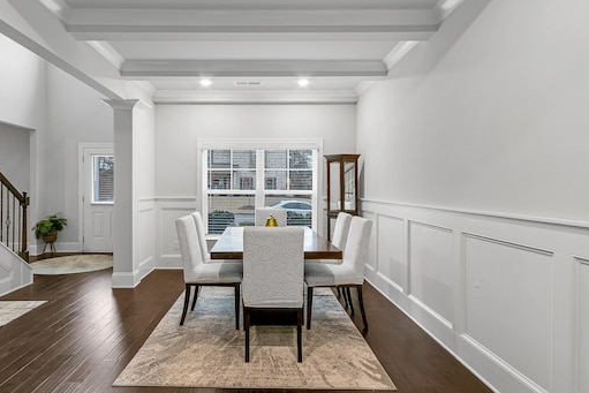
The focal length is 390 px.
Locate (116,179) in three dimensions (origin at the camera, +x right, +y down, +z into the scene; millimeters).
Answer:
(-2236, -221, 4750)

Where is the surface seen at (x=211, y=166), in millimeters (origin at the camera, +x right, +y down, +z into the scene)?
(-1286, -467, 5877)

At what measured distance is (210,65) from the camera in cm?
422

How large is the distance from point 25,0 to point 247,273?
239cm

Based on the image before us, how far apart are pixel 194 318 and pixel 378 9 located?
10.3ft

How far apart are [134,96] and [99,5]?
2.01 m

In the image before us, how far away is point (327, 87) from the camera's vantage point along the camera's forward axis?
547 centimetres

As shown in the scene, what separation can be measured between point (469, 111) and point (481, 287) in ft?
3.87

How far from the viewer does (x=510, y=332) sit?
233cm

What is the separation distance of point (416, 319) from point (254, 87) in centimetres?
368

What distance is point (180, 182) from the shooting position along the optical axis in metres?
5.82

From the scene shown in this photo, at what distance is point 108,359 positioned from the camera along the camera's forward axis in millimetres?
2796

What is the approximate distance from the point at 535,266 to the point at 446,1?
6.48 ft

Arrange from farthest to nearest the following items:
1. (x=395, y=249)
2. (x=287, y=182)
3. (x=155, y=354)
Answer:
(x=287, y=182)
(x=395, y=249)
(x=155, y=354)

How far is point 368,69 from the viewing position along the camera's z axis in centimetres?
432

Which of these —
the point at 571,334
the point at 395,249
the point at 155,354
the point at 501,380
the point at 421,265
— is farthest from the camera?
the point at 395,249

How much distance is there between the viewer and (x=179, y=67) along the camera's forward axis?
4235 mm

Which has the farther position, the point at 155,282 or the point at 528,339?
the point at 155,282

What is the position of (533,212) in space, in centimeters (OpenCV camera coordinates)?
(125, 8, 208)

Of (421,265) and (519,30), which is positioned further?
(421,265)

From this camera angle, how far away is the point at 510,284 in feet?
7.61

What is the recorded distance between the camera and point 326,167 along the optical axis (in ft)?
18.9

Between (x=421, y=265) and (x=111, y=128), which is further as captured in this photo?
(x=111, y=128)
